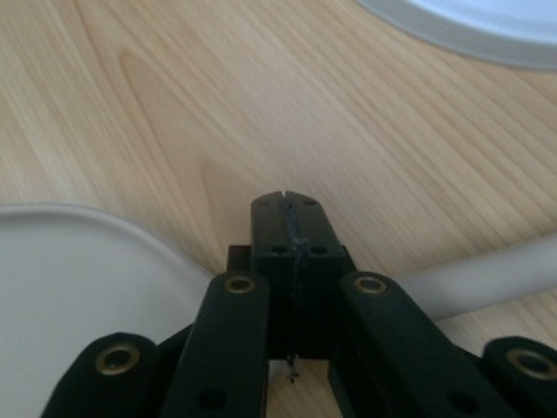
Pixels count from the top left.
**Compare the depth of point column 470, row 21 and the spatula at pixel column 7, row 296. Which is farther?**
Point column 470, row 21

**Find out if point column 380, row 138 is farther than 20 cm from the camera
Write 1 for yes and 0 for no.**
0

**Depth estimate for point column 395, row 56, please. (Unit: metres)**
0.150 m

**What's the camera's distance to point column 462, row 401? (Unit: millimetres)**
50 mm

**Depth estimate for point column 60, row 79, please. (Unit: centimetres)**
13.5 cm

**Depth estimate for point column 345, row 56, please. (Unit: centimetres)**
14.9 cm

